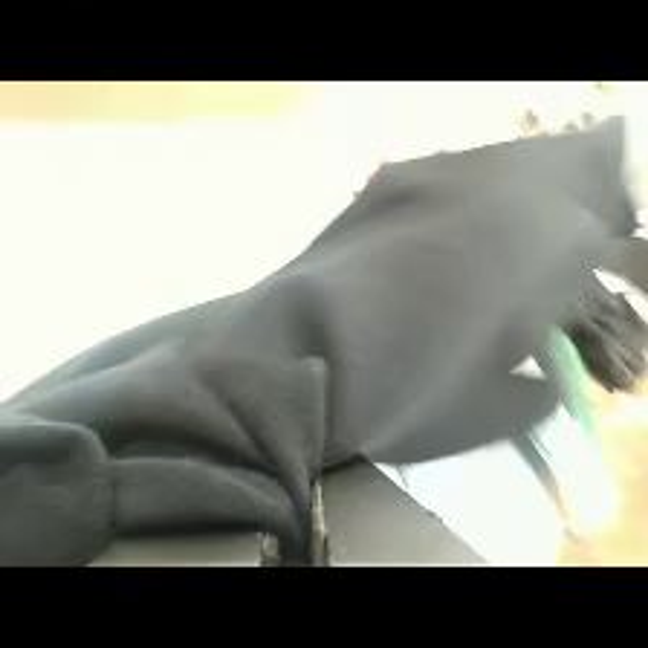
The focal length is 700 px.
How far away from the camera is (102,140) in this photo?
87.2 centimetres

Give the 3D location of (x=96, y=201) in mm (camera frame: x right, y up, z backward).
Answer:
(-237, 155, -802)

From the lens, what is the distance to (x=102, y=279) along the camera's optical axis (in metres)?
0.73

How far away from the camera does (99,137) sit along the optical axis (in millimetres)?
873

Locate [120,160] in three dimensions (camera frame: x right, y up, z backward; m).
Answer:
(-0.228, 0.220, -0.872)

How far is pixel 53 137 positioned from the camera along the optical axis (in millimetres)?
814

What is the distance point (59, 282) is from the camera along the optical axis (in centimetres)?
69.5

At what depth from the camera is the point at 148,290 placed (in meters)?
0.77

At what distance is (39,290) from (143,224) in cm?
19.1

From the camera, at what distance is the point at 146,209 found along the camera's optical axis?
85.0cm

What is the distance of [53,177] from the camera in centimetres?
77.5

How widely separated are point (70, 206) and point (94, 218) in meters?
0.03

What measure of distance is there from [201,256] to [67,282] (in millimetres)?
204

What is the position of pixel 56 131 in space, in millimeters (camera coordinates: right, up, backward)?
(-291, 242, -824)

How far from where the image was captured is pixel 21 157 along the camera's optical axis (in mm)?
761
